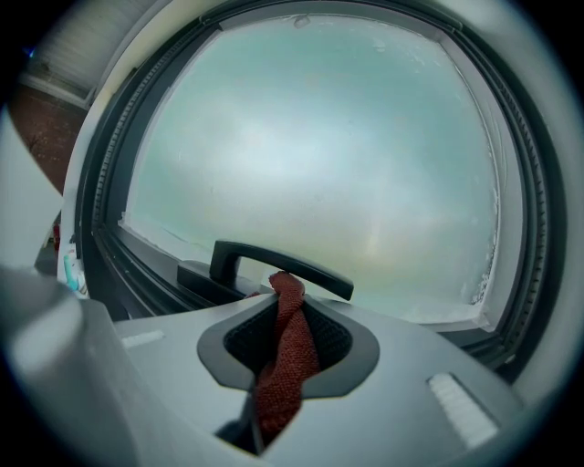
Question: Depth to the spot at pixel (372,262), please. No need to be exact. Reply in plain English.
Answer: The depth of the spot at pixel (372,262) is 0.13 m.

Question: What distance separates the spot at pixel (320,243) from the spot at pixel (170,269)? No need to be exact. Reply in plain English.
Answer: The real-world distance between the spot at pixel (320,243) and the spot at pixel (170,269) is approximately 0.19 m.

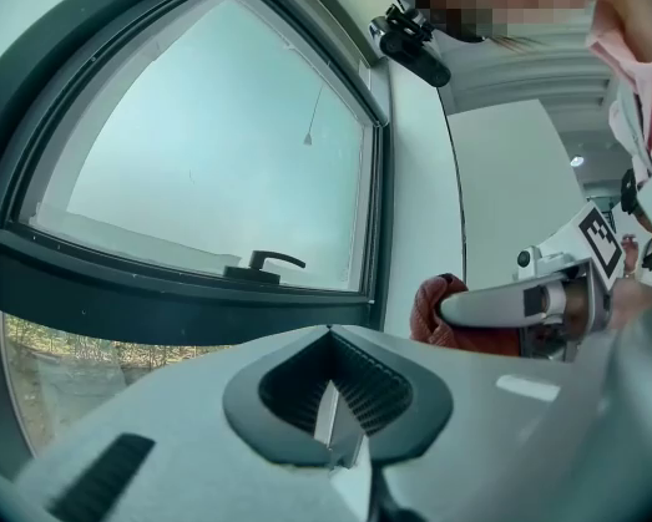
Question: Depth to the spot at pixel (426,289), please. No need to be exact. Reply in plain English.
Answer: The depth of the spot at pixel (426,289) is 0.13 m.

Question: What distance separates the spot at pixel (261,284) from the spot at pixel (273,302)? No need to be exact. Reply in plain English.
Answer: The real-world distance between the spot at pixel (261,284) and the spot at pixel (273,302) is approximately 0.04 m.

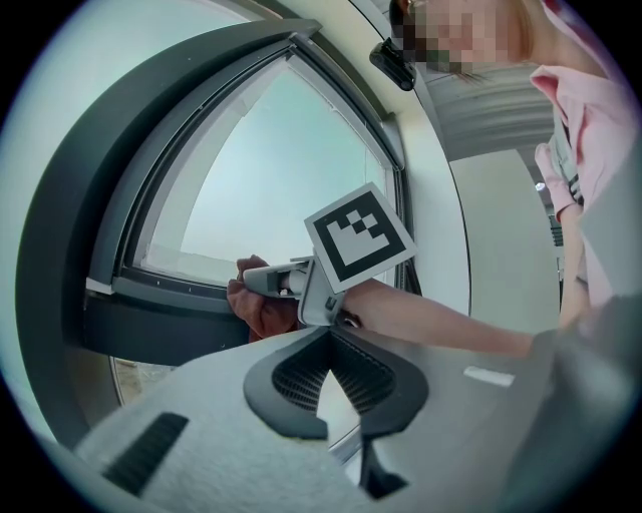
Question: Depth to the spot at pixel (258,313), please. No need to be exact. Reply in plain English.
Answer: The depth of the spot at pixel (258,313) is 0.15 m.

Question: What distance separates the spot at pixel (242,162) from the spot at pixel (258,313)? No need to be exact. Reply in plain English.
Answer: The real-world distance between the spot at pixel (242,162) and the spot at pixel (258,313) is approximately 0.28 m.

